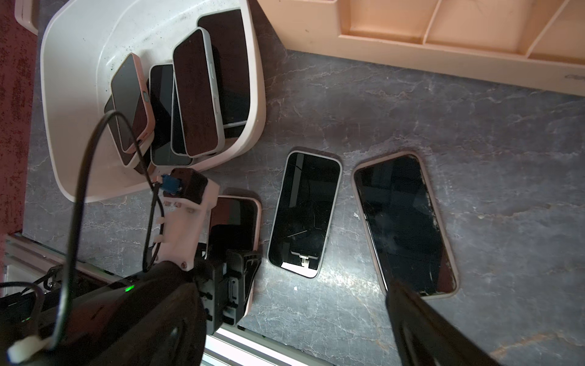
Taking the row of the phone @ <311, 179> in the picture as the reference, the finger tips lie below it.
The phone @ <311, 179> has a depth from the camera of 10.7 inches.
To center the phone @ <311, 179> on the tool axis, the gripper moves 1.1 inches right and 1.2 inches down.
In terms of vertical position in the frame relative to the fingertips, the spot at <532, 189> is further up.
